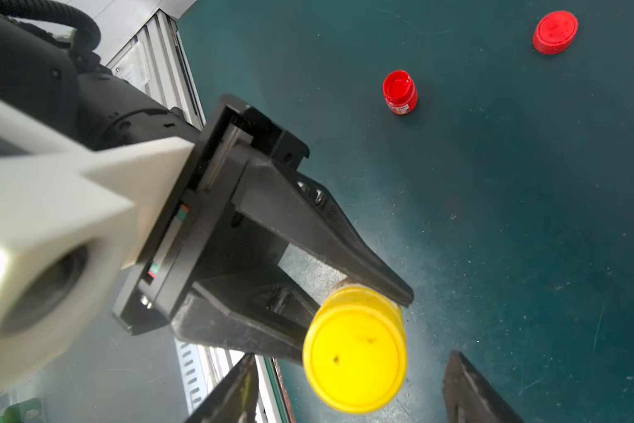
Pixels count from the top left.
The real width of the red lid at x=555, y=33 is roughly 3.4 cm.
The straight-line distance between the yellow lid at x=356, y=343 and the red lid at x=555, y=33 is 32.6 cm.
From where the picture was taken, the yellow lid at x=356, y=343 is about 9.2 cm away.
